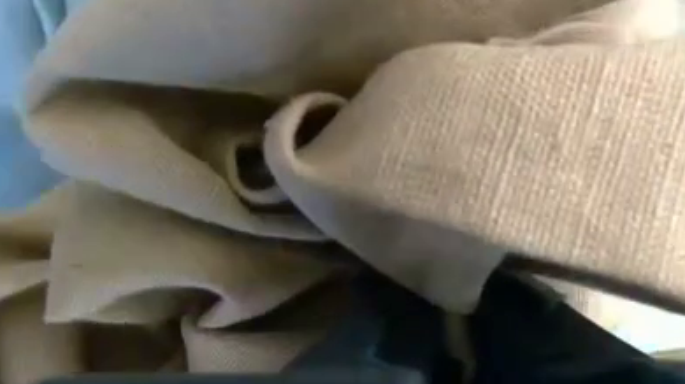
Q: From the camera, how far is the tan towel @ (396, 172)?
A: 6.9 cm
